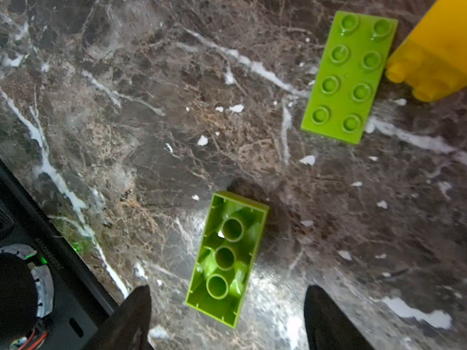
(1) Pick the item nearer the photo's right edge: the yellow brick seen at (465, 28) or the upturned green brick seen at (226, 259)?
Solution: the yellow brick
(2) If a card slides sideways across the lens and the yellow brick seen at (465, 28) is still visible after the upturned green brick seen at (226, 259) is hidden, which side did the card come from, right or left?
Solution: left
